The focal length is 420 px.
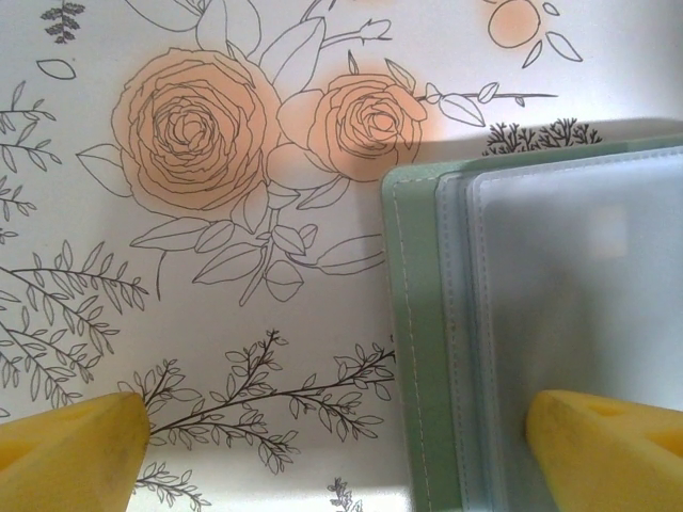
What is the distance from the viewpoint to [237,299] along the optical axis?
0.101m

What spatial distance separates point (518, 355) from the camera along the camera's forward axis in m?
0.090

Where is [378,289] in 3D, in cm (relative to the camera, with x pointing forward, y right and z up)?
(10.1, 0.8, -0.8)

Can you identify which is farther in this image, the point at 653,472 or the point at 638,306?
the point at 638,306

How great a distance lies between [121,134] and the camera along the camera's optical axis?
0.099 m

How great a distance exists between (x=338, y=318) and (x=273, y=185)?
0.117ft

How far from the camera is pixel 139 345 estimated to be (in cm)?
10.1

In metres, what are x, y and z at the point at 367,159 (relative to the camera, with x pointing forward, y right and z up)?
(0.100, 0.005, 0.023)

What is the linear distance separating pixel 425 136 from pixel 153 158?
0.066 m

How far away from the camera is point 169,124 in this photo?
99mm

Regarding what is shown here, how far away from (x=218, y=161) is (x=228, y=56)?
0.025 meters

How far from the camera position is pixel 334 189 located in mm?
100

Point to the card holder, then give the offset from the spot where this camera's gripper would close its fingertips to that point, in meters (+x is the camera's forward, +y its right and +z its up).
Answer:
[414,320], offset (-0.003, 0.013, 0.020)

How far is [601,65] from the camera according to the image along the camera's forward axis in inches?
3.90

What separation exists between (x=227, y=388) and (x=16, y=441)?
42mm

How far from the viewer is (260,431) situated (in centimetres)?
10.2
